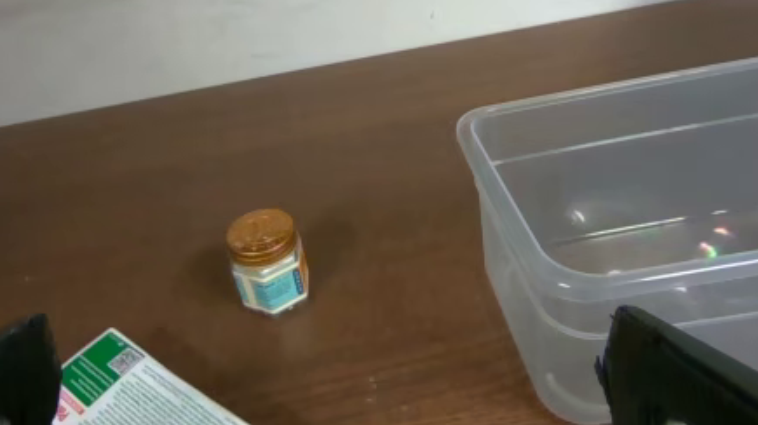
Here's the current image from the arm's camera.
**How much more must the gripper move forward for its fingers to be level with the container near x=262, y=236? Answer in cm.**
18.9 cm

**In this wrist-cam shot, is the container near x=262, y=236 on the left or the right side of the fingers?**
left

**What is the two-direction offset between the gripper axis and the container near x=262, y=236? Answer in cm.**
left by 4.2 cm, down by 11.4 cm

